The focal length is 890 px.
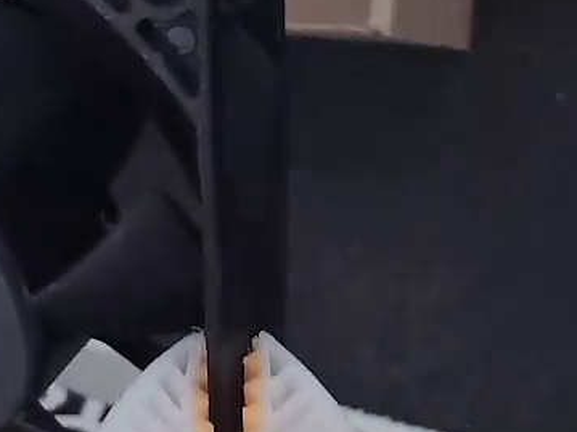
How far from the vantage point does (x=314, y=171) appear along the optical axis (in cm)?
34.9

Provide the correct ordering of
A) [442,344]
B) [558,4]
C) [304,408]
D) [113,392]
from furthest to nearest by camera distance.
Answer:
1. [113,392]
2. [442,344]
3. [558,4]
4. [304,408]

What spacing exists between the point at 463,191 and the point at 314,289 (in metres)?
0.07

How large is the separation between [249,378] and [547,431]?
0.721 feet

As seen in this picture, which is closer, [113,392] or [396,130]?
[396,130]

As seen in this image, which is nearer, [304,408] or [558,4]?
[304,408]

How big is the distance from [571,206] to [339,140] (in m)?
0.10

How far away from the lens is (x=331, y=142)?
34.4 centimetres

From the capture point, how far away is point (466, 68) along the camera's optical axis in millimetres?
316

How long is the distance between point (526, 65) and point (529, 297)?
85mm

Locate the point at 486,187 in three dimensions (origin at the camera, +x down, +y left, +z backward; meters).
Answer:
(-0.011, -0.073, -0.319)

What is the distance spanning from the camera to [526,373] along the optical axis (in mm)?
320

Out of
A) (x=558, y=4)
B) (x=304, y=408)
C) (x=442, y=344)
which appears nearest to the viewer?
(x=304, y=408)

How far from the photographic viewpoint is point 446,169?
32.5 cm

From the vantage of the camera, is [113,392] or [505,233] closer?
[505,233]

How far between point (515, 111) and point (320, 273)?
0.10 meters

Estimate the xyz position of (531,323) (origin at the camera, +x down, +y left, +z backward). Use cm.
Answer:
(4.0, -9.1, -31.7)

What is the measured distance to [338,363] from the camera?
1.169ft

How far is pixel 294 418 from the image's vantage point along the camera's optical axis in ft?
0.41

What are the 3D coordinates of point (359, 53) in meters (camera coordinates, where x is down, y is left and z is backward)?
(-0.062, -0.028, -0.335)

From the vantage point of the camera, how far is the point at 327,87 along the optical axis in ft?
1.12

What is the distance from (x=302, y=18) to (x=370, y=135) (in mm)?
53

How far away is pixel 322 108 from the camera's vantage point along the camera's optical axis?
13.58 inches
